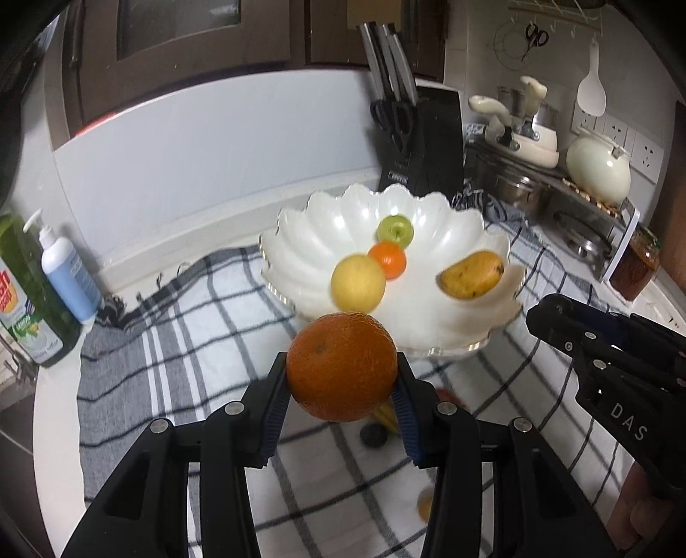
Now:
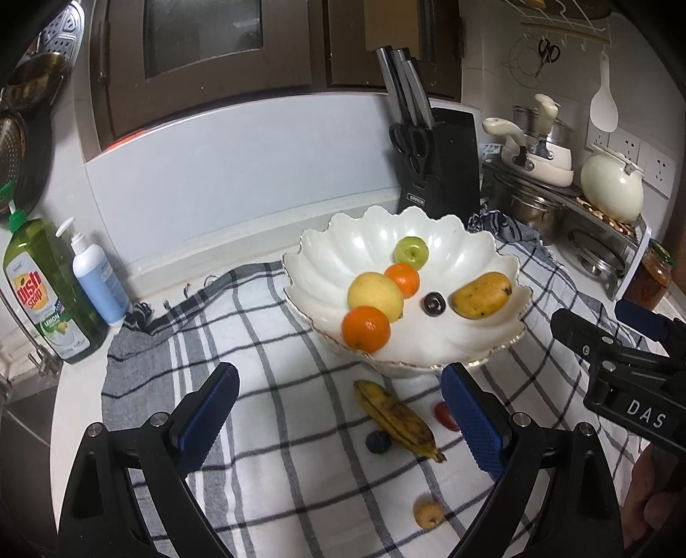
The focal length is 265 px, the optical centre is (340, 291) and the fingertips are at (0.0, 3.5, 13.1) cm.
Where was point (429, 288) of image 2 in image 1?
[417, 267]
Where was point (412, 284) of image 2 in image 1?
[398, 264]
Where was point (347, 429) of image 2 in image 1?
[338, 423]
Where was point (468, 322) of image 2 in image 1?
[459, 303]
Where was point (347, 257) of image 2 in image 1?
[327, 237]
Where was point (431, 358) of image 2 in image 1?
[423, 341]
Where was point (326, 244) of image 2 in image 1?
[305, 224]
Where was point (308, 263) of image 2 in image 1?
[286, 244]
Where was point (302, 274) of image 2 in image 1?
[280, 255]
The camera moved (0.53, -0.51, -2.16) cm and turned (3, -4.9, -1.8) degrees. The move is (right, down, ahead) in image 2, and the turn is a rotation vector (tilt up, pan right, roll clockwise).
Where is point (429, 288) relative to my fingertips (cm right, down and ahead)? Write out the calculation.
In image 1: (417, 267)
Lens distortion: too large to triangulate
Estimated depth ≈ 33.7 cm
Right of the camera ≈ 11.9 cm
Down from the camera ≈ -0.5 cm
From the fingertips = (right, down, depth) − fingertips = (11.9, -0.5, 33.7) − (0.0, 3.5, 13.1) = (11.9, -4.0, 20.6) cm
Would closing now pinch that exact spot? no
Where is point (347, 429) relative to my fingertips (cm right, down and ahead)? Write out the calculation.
In image 1: (338, 423)
Lens distortion: too large to triangulate
Estimated depth ≈ 21.0 cm
Right of the camera ≈ 0.7 cm
Down from the camera ≈ 12.1 cm
From the fingertips = (right, down, depth) − fingertips = (0.7, 12.1, 21.0) − (0.0, 3.5, 13.1) = (0.7, 8.6, 7.9) cm
Would closing now pinch that exact spot? no
